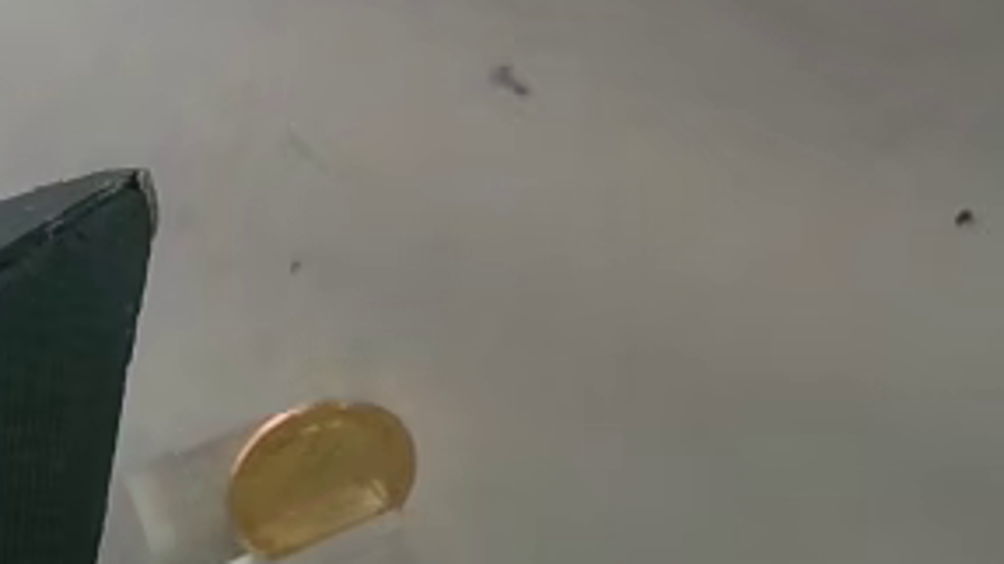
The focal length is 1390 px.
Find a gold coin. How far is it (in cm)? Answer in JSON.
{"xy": [327, 467], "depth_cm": 16.8}
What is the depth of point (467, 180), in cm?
23.1
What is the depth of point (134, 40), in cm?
25.3
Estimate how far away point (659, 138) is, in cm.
23.8
